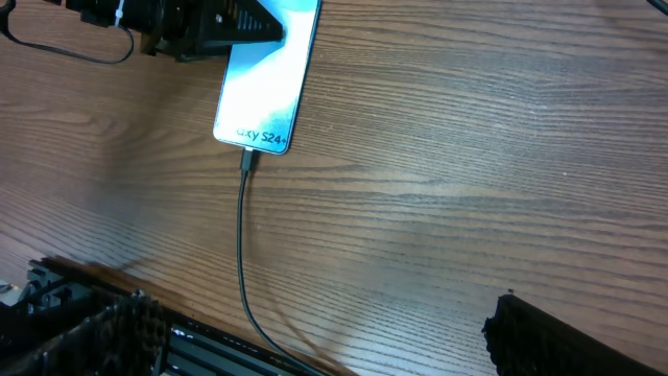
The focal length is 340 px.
Of the point at x=270, y=207 and the point at x=112, y=182, the camera is closer to the point at x=270, y=207.
From where the picture was taken, the point at x=289, y=76 is about thirty-three centimetres away.
Relative to the camera, the point at x=220, y=225 sits at a depth of thirty-seven centimetres.
The point at x=208, y=258 is at a depth of thirty-eight centimetres.
The distance between the lens and the point at x=92, y=336 is seven centimetres.
The distance separating the point at x=220, y=225 and the point at x=418, y=60 is roughly twenty-six centimetres.
